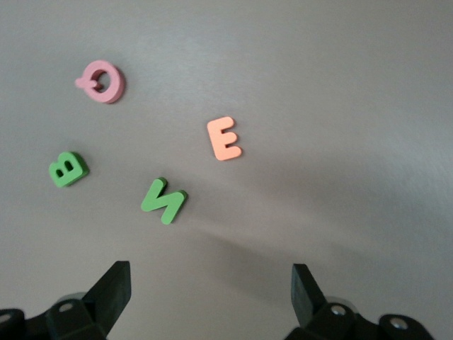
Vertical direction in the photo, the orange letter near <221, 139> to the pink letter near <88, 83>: up.
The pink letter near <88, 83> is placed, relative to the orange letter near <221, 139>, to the left in this shot.
